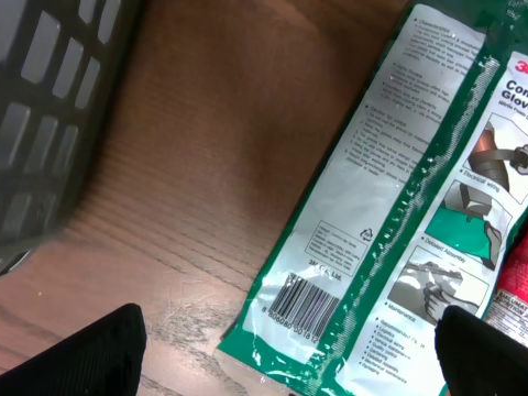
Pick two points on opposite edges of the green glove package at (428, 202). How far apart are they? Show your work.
True span ≈ 12.7 cm
Edges: (331, 149), (507, 245)
Span in pixels = sqrt((507 - 331)^2 + (245 - 149)^2) = 200 px
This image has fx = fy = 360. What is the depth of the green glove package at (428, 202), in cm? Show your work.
Distance = focal length * true span / span in pixels = 360 * 12.7 / 200 = 22.9 cm
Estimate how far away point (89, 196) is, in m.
0.234
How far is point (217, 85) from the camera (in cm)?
23.9
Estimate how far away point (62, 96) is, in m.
0.165
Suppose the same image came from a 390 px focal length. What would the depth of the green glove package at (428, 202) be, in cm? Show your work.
Distance = focal length * true span / span in pixels = 390 * 12.7 / 200 = 24.8 cm
